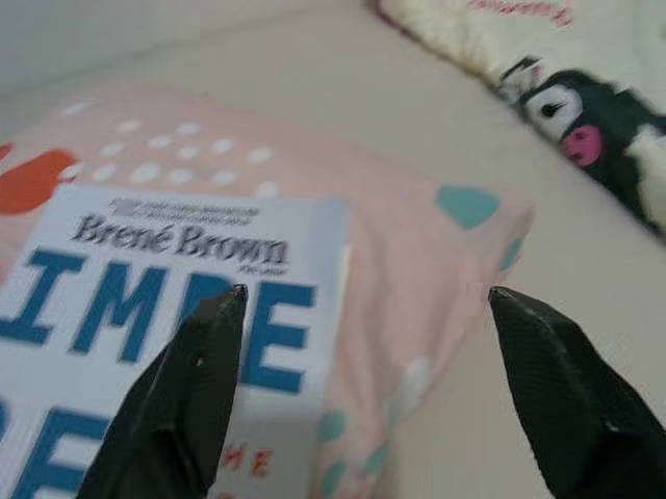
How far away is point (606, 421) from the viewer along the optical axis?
0.069 metres

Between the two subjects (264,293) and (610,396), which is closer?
(610,396)

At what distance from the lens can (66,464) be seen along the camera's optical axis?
5.77 inches

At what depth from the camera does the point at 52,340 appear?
0.542 ft

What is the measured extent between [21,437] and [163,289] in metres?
0.069

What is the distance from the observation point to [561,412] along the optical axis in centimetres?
7.9

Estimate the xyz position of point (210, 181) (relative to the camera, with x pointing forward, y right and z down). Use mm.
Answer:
(219, -64, -32)

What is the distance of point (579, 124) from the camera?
420 millimetres

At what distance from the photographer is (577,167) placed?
435mm

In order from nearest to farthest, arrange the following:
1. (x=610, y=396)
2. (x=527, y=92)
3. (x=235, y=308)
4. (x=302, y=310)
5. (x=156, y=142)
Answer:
1. (x=610, y=396)
2. (x=235, y=308)
3. (x=302, y=310)
4. (x=156, y=142)
5. (x=527, y=92)

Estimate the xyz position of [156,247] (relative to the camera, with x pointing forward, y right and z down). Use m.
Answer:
(0.187, -0.079, 0.002)

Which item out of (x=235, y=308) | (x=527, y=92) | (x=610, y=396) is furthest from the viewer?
(x=527, y=92)

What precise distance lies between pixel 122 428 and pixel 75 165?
210 millimetres

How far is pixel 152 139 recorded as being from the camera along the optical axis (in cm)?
24.5

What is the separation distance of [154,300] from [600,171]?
417mm

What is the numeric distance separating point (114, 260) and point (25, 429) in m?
0.070

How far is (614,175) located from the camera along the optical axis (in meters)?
0.395

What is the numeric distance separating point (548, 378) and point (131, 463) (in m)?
0.076

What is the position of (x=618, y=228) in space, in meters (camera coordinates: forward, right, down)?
(0.385, 0.262, -0.014)

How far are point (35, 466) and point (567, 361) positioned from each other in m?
0.171

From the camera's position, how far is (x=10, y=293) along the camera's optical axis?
0.175 m

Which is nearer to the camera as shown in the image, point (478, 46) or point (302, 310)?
point (302, 310)

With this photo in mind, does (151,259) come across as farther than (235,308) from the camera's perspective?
Yes
